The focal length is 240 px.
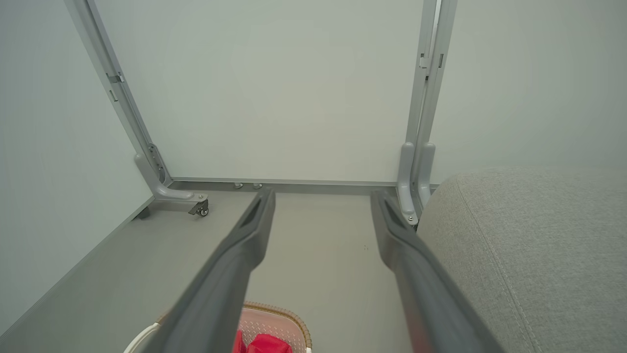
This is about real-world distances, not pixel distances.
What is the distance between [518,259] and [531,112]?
2.027 ft

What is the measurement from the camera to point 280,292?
627 mm

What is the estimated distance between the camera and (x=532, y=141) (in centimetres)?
71.0

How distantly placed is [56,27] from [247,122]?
538 millimetres

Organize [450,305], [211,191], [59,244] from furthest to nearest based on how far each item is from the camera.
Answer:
[211,191]
[59,244]
[450,305]

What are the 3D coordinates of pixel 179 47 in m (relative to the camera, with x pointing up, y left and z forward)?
(0.394, 0.412, 0.723)

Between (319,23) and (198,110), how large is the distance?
494 millimetres

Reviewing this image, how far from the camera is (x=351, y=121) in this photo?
0.77 metres

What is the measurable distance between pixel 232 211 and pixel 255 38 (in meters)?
0.60

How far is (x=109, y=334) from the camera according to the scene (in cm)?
56.6

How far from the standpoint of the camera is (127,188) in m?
0.79

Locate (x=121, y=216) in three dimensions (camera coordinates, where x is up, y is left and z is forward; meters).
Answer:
(-0.134, 0.629, 0.769)

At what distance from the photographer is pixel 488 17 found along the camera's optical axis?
1.890ft

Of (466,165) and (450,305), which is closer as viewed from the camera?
(450,305)

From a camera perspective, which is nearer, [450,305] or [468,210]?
[450,305]

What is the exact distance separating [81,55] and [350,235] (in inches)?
36.92

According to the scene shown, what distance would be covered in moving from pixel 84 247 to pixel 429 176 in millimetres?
1081

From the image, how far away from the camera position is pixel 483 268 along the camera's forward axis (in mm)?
296

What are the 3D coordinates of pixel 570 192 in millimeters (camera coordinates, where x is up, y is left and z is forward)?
(-25, -379, 335)

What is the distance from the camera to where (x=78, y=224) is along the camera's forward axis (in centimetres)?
63.9

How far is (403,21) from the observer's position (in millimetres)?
615

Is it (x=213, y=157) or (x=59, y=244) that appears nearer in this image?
(x=59, y=244)

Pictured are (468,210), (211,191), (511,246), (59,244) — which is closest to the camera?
(511,246)
